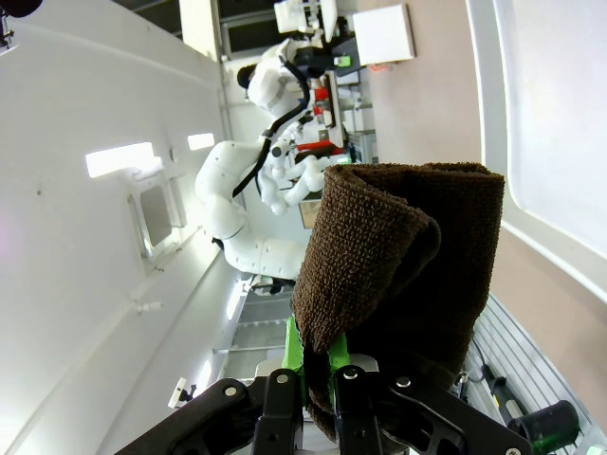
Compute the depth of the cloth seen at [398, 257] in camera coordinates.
0.11 meters
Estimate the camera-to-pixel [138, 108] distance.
2.89 meters
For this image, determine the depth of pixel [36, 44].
1.45 meters
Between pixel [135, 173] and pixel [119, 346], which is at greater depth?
Pixel [135, 173]
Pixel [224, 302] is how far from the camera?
4.75 meters
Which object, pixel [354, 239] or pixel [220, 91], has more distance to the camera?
Pixel [220, 91]
